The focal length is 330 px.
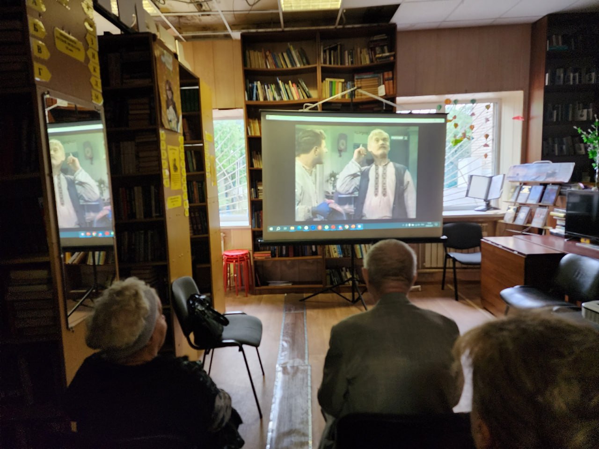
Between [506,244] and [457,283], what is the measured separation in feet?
4.19

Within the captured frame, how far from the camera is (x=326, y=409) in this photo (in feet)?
3.91

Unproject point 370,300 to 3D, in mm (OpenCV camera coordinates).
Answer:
(828, 882, 3846)

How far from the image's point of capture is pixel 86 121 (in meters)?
1.73

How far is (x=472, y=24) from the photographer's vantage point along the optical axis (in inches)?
154

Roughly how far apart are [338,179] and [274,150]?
62 cm

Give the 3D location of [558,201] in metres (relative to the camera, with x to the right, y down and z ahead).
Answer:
(2.68, -0.23, 3.43)

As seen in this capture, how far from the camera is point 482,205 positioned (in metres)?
4.57

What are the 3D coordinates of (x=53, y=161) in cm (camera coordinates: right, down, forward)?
(-110, -28, 149)

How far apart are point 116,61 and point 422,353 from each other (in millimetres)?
2554

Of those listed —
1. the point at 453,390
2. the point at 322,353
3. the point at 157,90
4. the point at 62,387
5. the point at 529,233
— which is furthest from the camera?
the point at 529,233

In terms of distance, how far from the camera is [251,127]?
396cm

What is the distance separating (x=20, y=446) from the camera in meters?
1.54

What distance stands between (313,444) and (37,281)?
1.58m

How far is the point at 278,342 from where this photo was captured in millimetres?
2984

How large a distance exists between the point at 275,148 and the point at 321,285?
2.04m

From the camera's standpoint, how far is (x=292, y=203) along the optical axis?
292 centimetres

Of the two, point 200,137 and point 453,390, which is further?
point 200,137

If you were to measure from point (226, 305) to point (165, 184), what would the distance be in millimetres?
1966

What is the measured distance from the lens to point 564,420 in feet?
1.52

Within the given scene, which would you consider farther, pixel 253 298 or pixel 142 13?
pixel 253 298

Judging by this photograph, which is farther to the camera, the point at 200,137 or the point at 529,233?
the point at 529,233

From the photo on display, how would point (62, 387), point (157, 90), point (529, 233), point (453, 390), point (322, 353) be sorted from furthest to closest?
point (529, 233) → point (322, 353) → point (157, 90) → point (62, 387) → point (453, 390)
